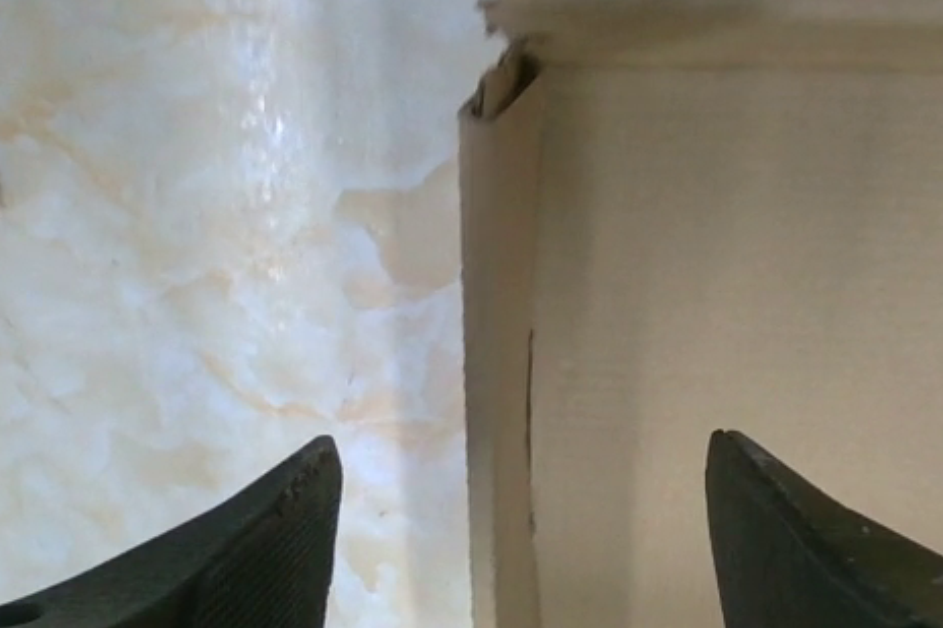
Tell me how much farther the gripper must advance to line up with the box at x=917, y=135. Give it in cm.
6.9 cm.
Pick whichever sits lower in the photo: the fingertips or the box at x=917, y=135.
The fingertips.
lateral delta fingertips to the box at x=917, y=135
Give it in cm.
8.1 cm right.
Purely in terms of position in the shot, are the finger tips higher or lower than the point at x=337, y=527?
Higher.
